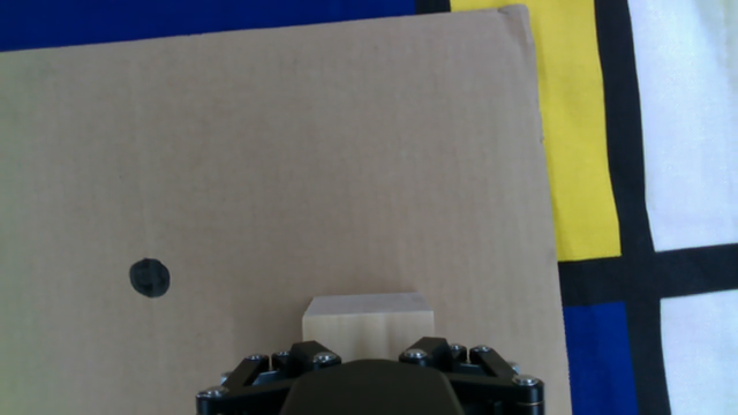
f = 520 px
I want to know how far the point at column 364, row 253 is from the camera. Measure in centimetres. About 29.4 cm
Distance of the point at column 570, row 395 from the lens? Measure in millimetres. About 297 mm
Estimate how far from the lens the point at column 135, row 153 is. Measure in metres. About 0.291 m
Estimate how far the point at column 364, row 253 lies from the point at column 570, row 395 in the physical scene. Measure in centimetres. About 14.2 cm
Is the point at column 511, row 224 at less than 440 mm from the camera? Yes
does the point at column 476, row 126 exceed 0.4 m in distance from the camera No
